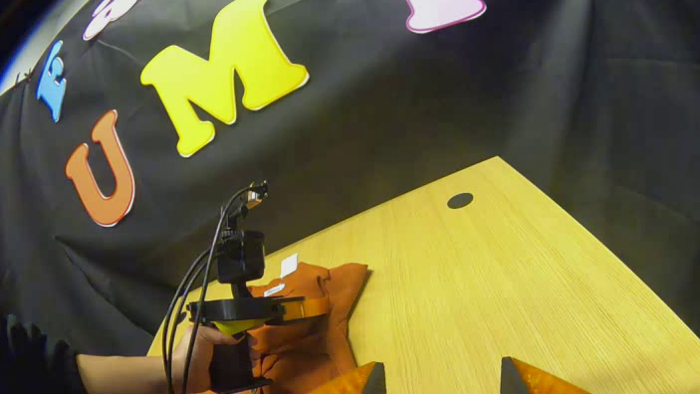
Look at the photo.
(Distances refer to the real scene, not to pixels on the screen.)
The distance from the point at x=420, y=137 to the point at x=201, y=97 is 0.51 m.
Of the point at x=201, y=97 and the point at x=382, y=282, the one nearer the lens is the point at x=382, y=282.
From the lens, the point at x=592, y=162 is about 0.63 m away.
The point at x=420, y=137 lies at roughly 0.68 m from the camera.
